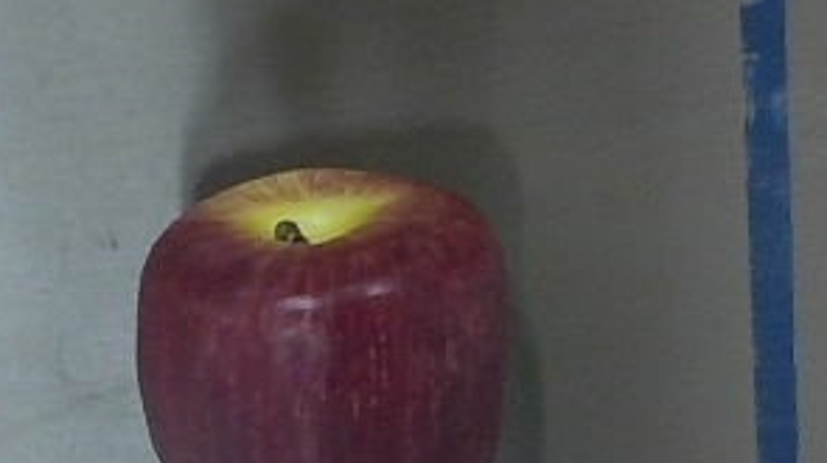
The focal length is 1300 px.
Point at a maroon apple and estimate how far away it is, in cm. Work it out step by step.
Pixel: (323, 338)
Endpoints: (138, 371), (503, 371)
Span in the image = 503 - 138 = 365 px
Real span ≈ 7.0 cm
Depth = focal length · real span / span in the image = 1300 · 7.0 / 365 = 24.9 cm
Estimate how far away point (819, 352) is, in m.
0.310
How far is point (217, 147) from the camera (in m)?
0.298
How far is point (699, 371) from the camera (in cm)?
31.1
